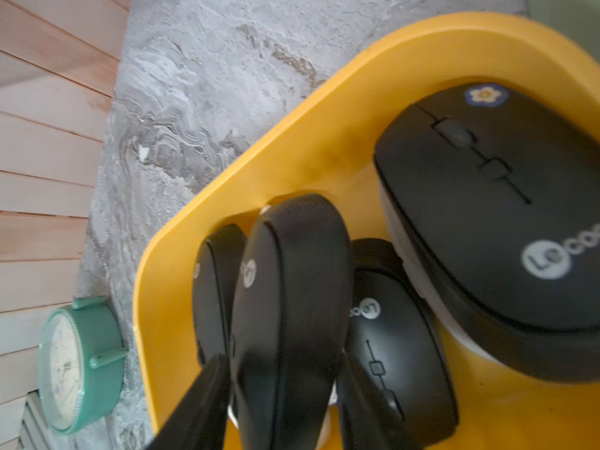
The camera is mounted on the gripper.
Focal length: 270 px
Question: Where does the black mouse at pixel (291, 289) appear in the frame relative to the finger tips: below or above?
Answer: above

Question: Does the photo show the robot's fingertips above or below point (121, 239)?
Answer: below

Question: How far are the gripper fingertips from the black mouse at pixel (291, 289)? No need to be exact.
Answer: 31 mm

